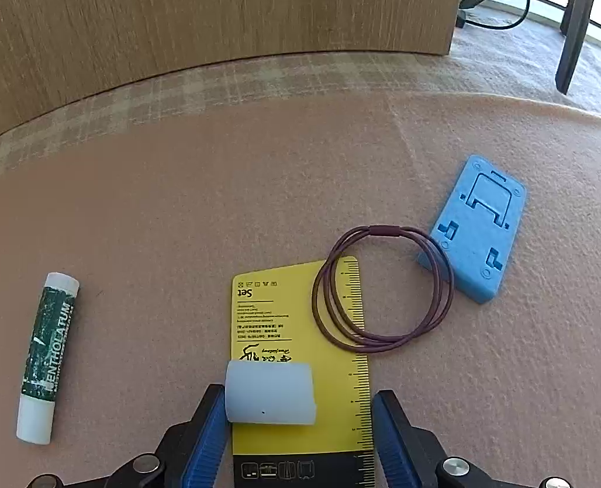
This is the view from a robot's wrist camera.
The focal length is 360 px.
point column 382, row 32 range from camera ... 0.212 meters
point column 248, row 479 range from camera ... 0.103 meters
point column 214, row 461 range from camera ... 0.087 meters
